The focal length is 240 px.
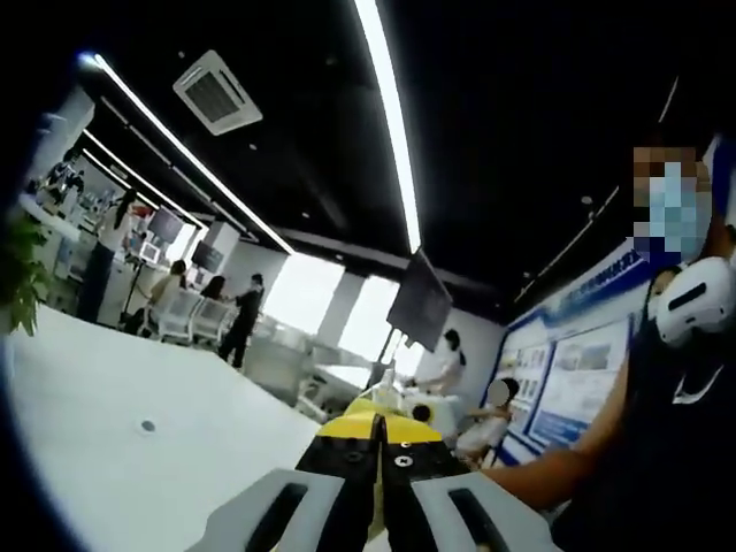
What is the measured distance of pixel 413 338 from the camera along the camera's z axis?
1165 millimetres

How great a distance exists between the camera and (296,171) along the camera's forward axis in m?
2.75

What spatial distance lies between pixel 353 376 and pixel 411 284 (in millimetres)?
1905

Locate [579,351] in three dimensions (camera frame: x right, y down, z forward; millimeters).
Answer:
(1688, 451, 1523)

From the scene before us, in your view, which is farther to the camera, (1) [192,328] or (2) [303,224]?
(2) [303,224]

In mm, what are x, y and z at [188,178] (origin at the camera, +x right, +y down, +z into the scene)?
(-4016, -2493, 3414)

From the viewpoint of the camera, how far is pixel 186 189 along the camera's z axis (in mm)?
3832

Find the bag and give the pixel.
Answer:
[372,405]

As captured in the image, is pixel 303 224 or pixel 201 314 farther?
pixel 303 224

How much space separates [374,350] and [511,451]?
3.19 m

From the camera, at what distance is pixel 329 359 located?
148.00 inches

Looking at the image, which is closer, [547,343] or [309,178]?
[547,343]

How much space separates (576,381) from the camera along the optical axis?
1378 mm

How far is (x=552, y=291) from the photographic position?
259.6cm

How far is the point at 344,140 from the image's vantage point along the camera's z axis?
2.04m

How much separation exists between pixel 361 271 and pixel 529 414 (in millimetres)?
4174

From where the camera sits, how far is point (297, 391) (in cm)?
159.2

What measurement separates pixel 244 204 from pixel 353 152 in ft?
8.57
